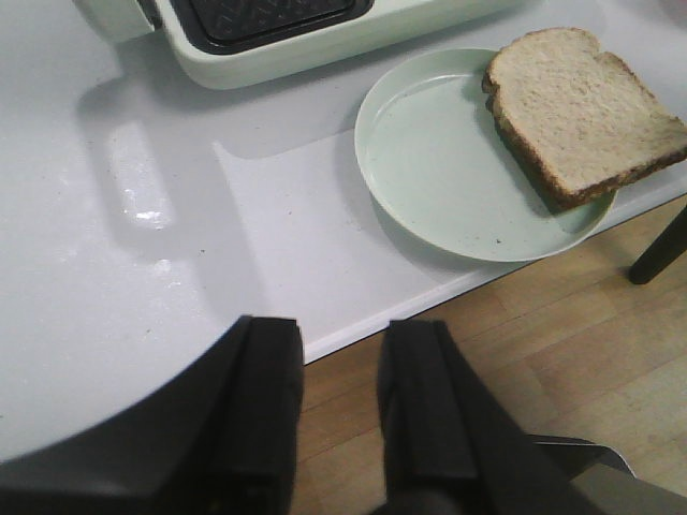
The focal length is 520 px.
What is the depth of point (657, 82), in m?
0.433
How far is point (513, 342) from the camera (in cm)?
111.9
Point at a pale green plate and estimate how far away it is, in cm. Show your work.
Position in the image: (437, 166)
Endpoints: (389, 71), (545, 255)
Size in the image = sqrt((545 - 389)^2 + (255 - 71)^2) = 241 px
Actual size: about 17.4 cm
Distance from the camera = focal length * actual size / size in the image = 520 * 17.4 / 241 = 37.5 cm
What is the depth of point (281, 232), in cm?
35.1
